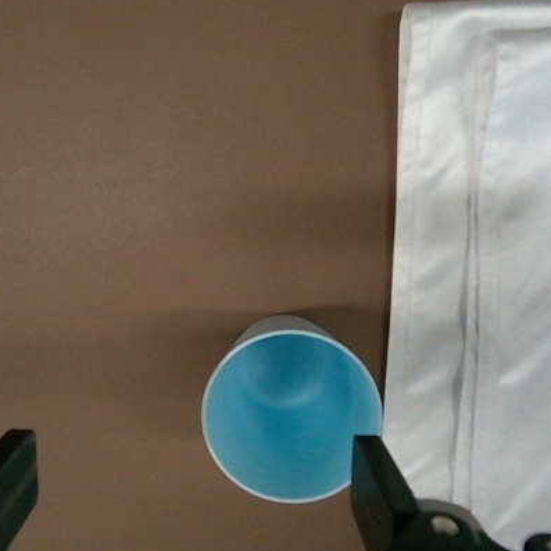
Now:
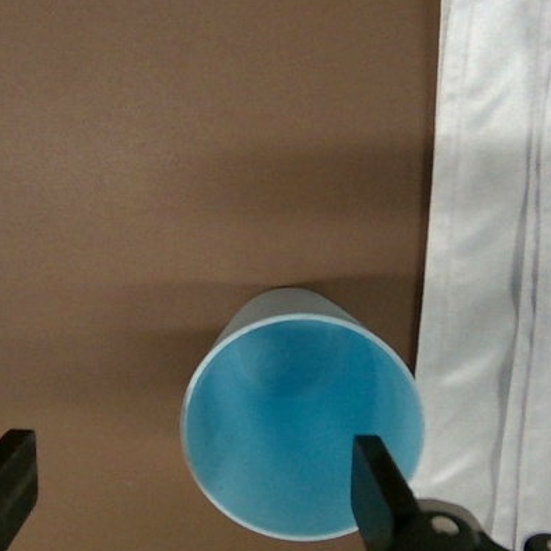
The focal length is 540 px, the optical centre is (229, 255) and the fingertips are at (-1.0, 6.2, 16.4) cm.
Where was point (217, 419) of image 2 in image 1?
[228, 415]
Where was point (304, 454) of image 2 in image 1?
[297, 443]
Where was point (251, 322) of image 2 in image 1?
[254, 335]
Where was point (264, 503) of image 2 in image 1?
[266, 477]
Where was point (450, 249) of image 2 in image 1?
[410, 284]
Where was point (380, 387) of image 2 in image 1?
[354, 394]
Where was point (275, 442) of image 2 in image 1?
[274, 434]
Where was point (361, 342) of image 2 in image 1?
[341, 357]
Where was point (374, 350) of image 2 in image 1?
[350, 364]
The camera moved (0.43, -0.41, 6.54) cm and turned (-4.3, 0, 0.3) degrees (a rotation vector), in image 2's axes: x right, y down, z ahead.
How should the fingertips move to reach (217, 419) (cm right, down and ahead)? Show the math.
Same point in image 1: (228, 415)
Lens distortion: small
With the camera's turn undone = (228, 415) rotated by (4.3, 0, -0.3) degrees = (229, 372)
Disparity in y = 372 − 419 = -47 px
Pixels from centre = 372 − 255 = 117 px
Depth = (focal length × move down − pixels from centre × move ahead) ÷ disparity = (540 × (-0.41) − 117 × 6.54) ÷ (-47) = (-221.4 − 765.18) ÷ (-47) = -986.58 ÷ (-47) = 21.0 cm
Right of the camera = (x − centre x) × depth ÷ focal length = (217 − 229) × 21.0 ÷ 540 = -0.5 cm
Down from the camera = (y − centre y) × depth ÷ focal length = (419 − 255) × 21.0 ÷ 540 = 6.4 cm
Offset = (right, down, depth) − fingertips = (-0.5, 6.4, 21.0) − (-1.0, 6.2, 16.4) = (0.5, 0.2, 4.6) cm
Would the fingertips close on that exact spot? no
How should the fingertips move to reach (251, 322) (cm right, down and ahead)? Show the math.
Same point in image 1: (254, 335)
Lens distortion: small
With the camera's turn undone = (254, 335) rotated by (4.3, 0, -0.3) degrees = (254, 294)
Disparity in y = 294 − 322 = -28 px
Pixels from centre = 294 − 255 = 39 px
Depth = (focal length × move down − pixels from centre × move ahead) ÷ disparity = (540 × (-0.41) − 39 × 6.54) ÷ (-28) = (-221.4 − 255.06) ÷ (-28) = -476.46 ÷ (-28) = 17.0 cm
Right of the camera = (x − centre x) × depth ÷ focal length = (251 − 229) × 17.0 ÷ 540 = 0.7 cm
Down from the camera = (y − centre y) × depth ÷ focal length = (322 − 255) × 17.0 ÷ 540 = 2.1 cm
Offset = (right, down, depth) − fingertips = (0.7, 2.1, 17.0) − (-1.0, 6.2, 16.4) = (1.7, -4.1, 0.6) cm
Would the fingertips close on that exact spot? no
